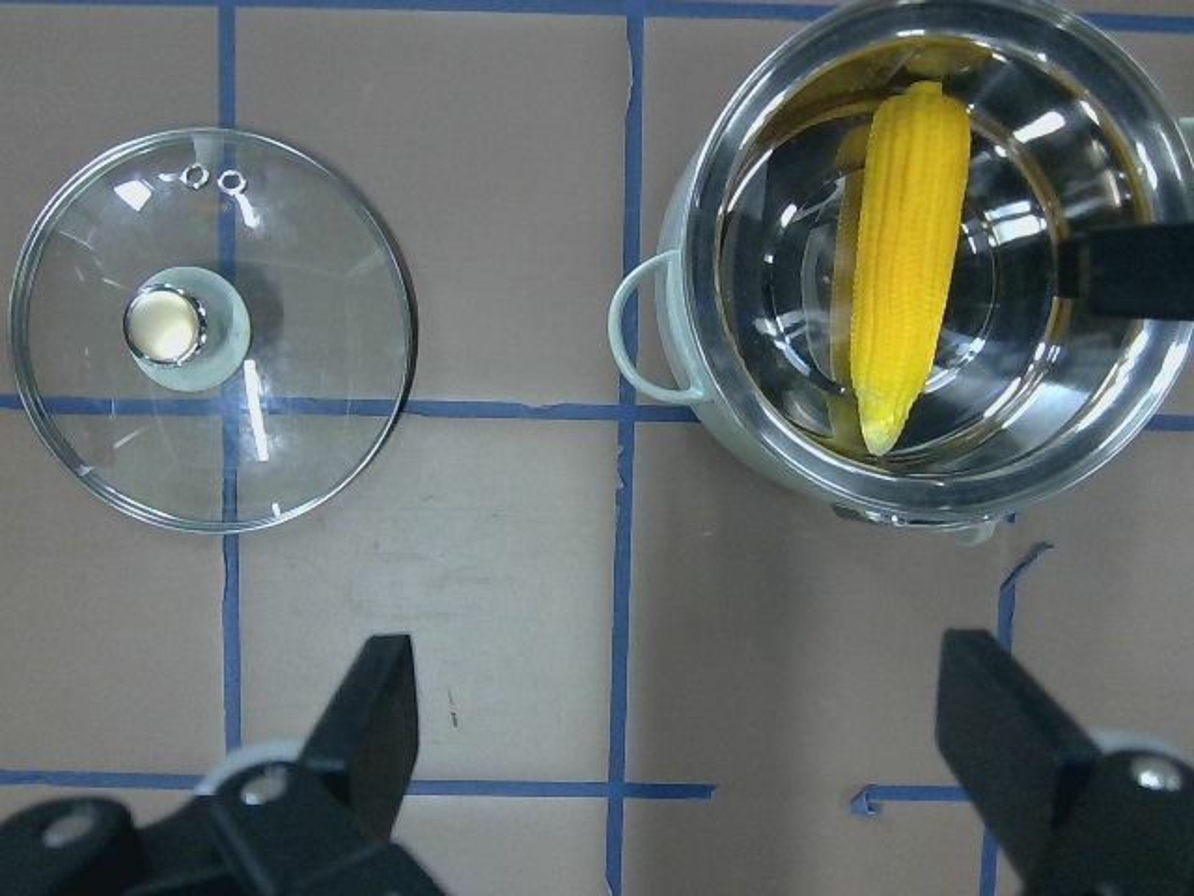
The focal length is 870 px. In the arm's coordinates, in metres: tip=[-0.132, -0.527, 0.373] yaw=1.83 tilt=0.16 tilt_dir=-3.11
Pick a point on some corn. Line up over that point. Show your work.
Corn: at (918, 148)
Spot straight below the gripper: (624, 477)
Offset right in the image: about 0.143 m
Offset up in the image: about 0.169 m
Image right, in the arm's axes = (cos(yaw), sin(yaw)) = (cos(1.83), sin(1.83)) = (-0.256, 0.967)
Image up, in the arm's axes = (-sin(yaw), cos(yaw)) = (-0.967, -0.256)
Move = offset right * image right + offset up * image up = 0.143 * (-0.256, 0.967) + 0.169 * (-0.967, -0.256) = (-0.200, 0.095) m
Target = tip + move = (-0.132, -0.527) + (-0.200, 0.095) = (-0.332, -0.432) m
Distance to move = sqrt((-0.200)^2 + 0.095^2) = 0.221 m
Lined up before the move (within 0.02 m)? 0.221 >= 0.02, so no
